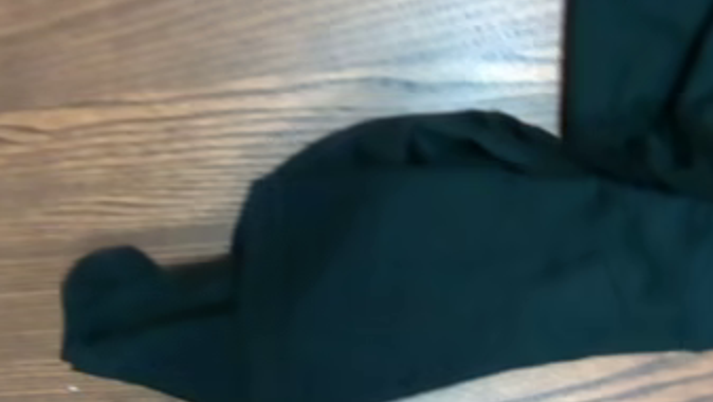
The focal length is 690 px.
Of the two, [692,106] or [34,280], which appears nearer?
[692,106]

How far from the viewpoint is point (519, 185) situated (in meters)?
0.348

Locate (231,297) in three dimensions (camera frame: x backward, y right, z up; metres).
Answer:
(-0.359, -0.066, -0.051)

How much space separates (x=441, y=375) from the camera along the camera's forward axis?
35.8cm

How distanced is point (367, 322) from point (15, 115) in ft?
0.713

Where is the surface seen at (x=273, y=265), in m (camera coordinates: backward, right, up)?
(-0.358, -0.043, -0.034)

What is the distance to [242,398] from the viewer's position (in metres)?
0.363

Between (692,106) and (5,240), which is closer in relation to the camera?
(692,106)

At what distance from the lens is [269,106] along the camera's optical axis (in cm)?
35.8

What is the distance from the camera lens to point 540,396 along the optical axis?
0.363 m

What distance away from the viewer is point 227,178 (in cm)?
36.1

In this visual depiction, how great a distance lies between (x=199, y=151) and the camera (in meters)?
0.361

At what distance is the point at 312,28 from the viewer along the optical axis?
1.166ft

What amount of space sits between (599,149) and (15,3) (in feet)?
1.030

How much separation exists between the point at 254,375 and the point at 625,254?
0.201 meters

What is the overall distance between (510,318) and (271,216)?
13.4 centimetres

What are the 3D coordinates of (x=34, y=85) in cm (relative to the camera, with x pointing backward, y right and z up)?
(-36.1, -17.2, 6.2)

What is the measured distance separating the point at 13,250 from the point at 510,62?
11.13 inches

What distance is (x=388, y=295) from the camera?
35.3 cm

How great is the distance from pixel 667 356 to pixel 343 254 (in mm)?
176
